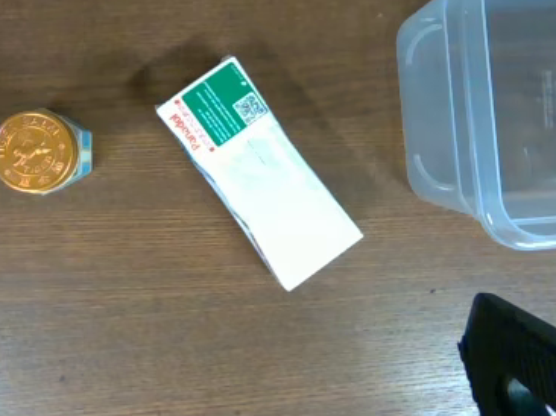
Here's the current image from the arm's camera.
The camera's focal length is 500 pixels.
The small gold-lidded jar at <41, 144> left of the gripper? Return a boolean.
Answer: True
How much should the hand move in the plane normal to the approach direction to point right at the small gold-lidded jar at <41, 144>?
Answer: Left 89 millimetres; down 29 millimetres
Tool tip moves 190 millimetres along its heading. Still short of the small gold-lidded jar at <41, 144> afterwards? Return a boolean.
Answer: False
